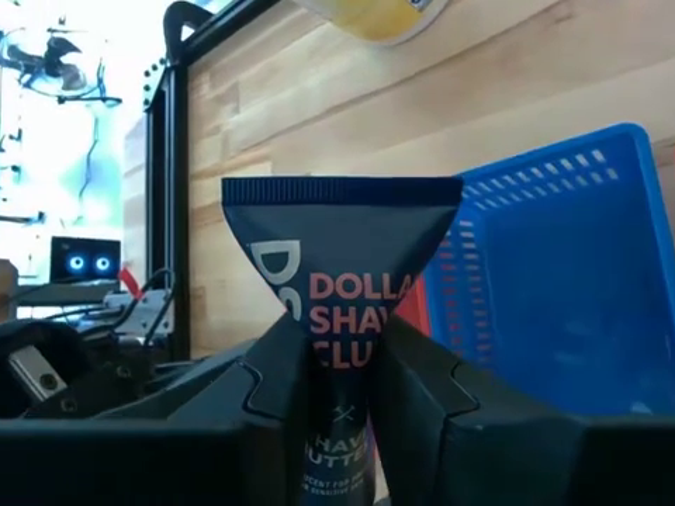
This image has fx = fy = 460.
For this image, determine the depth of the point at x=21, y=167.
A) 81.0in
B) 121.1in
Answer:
B) 121.1in
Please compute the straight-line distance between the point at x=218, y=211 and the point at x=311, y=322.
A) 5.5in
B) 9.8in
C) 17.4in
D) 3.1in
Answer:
C) 17.4in
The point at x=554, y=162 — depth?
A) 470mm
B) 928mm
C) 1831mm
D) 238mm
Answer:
D) 238mm
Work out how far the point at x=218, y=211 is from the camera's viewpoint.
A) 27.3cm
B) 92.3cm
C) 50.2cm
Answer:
C) 50.2cm
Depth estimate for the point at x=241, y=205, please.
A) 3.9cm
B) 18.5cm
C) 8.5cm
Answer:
C) 8.5cm
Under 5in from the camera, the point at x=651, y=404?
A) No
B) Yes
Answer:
A) No
